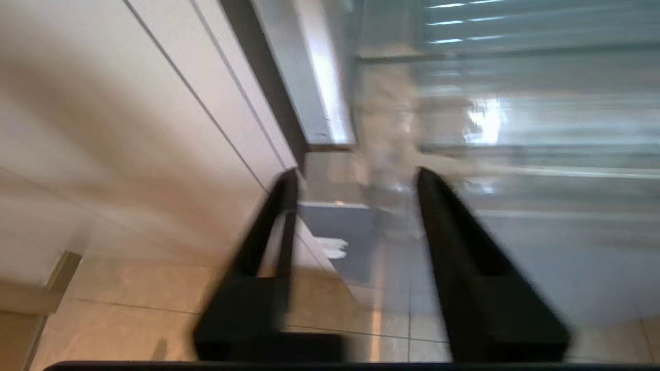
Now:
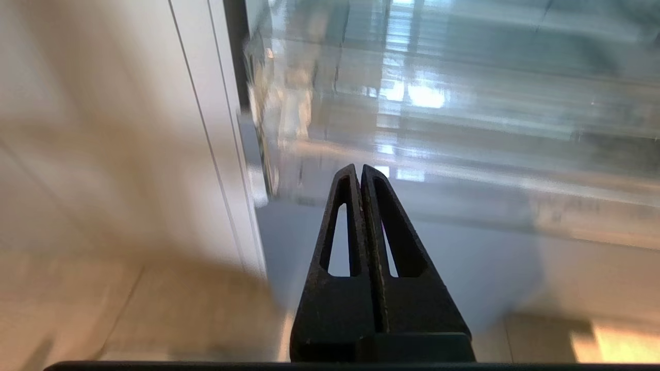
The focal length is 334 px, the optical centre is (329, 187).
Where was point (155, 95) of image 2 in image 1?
[186, 148]
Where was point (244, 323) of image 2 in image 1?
[329, 321]
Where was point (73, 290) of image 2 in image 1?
[168, 292]
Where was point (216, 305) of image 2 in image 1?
[298, 304]
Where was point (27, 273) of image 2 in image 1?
[128, 277]
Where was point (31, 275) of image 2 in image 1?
[132, 279]
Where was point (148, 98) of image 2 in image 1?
[180, 151]
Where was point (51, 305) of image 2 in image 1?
[153, 307]
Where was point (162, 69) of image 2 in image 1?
[185, 124]
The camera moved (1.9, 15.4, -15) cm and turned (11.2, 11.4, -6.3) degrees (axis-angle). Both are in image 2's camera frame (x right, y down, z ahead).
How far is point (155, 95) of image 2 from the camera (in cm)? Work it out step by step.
Same point in image 1: (186, 148)
Lens distortion: small
Without the rotation = (186, 148) rotated by (-11.2, -11.4, 6.3) degrees = (103, 192)
Shift in y = 192 - 95 = 97 px
Pixels from centre = 192 - 187 = 5 px
Depth = (focal length * move down - pixels from centre * move ahead) / shift = (334 * 15.4 - 5 * (-15)) / 97 = (5143.6 - (-75)) / 97 = 5218.6 / 97 = 53.8 cm
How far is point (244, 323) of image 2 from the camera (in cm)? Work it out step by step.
Same point in image 1: (329, 321)
Lens distortion: small
Without the rotation = (329, 321) rotated by (-11.2, -11.4, 6.3) degrees = (237, 404)
Shift in y = 404 - 323 = 81 px
Pixels from centre = 404 - 187 = 217 px
Depth = (focal length * move down - pixels from centre * move ahead) / shift = (334 * 15.4 - 217 * (-15)) / 81 = (5143.6 - (-3255)) / 81 = 8398.6 / 81 = 103.7 cm
